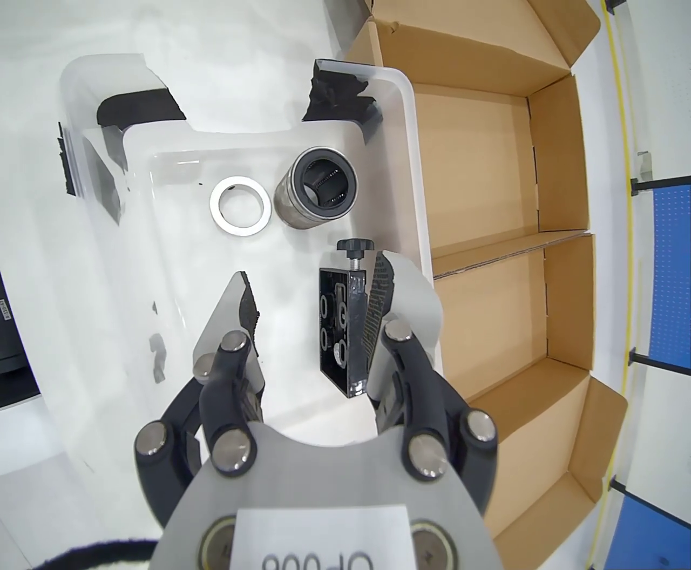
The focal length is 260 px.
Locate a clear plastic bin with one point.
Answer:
(415,161)

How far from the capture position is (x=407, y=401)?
0.235ft

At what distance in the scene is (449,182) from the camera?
313 millimetres

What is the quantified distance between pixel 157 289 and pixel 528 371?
0.506 metres

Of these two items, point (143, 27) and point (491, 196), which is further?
point (491, 196)

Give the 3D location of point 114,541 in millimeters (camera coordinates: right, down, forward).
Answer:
(-198, 241, 207)

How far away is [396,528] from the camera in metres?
0.046

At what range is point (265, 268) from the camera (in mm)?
238

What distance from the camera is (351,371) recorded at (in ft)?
0.697

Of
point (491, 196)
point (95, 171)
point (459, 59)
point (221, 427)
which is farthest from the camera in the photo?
point (491, 196)

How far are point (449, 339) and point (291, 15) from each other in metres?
0.388

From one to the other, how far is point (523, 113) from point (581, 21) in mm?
121

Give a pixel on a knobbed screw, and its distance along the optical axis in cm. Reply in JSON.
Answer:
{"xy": [355, 246], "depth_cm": 22.5}

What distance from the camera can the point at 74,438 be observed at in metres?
0.195

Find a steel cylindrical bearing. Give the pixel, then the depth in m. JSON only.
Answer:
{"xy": [315, 189], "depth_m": 0.231}

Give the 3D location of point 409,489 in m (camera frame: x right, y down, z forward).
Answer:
(0.016, 0.045, 0.052)

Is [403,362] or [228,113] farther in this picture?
[228,113]

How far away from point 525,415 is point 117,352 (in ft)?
1.481

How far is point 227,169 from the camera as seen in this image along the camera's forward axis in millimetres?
222

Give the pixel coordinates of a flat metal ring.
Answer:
(241, 206)

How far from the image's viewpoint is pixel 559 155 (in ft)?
1.144
